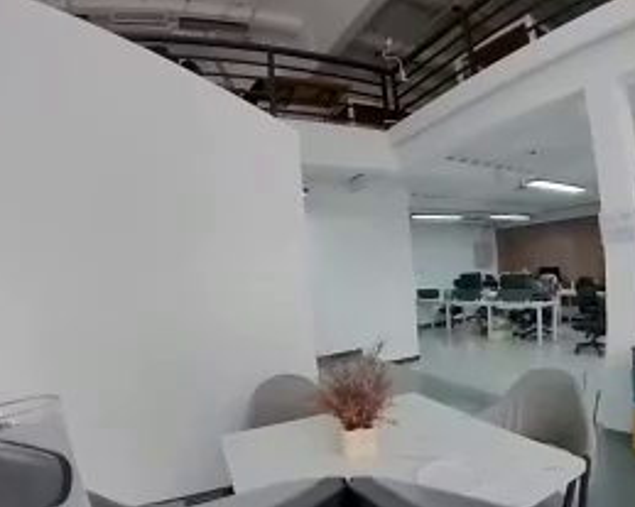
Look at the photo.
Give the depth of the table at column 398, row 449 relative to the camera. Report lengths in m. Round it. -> 0.84 meters
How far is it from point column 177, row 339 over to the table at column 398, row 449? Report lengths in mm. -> 1024 millimeters
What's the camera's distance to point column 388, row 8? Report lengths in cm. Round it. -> 606 centimeters
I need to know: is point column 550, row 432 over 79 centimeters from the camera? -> yes
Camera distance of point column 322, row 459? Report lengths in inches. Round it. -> 33 inches
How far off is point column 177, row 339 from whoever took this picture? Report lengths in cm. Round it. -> 147 centimeters
